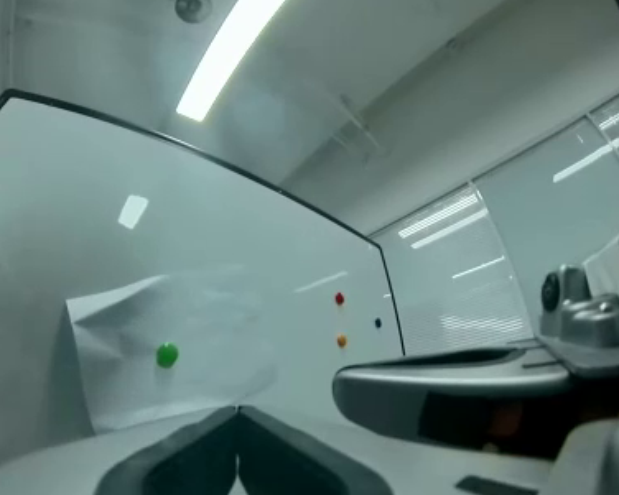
The point at (x=155, y=346) from the point at (x=377, y=124), distance?
(A) 5.260 m (B) 2.515 m (C) 1.203 m (D) 11.000 m

(B) 2.515 m

is the camera less than 0.19 m away from the point at (x=386, y=408)
(A) No (B) Yes

(B) Yes

Please report the distance between the lens and the point at (x=155, y=346).
(A) 0.499 m (B) 0.254 m

(B) 0.254 m

i need the depth for the point at (x=351, y=232)
(A) 0.448 m (B) 0.869 m (C) 0.231 m

(B) 0.869 m

Find the depth of the point at (x=275, y=61).
(A) 1.627 m (B) 1.010 m

(A) 1.627 m

Estimate how far from the lens the point at (x=32, y=168) is.
(A) 0.918 m (B) 0.436 m (C) 0.207 m (D) 0.099 m

(C) 0.207 m

For my depth test, please say which of the point at (x=377, y=124) and the point at (x=344, y=295) is the farther object.
(A) the point at (x=377, y=124) (B) the point at (x=344, y=295)

(A) the point at (x=377, y=124)

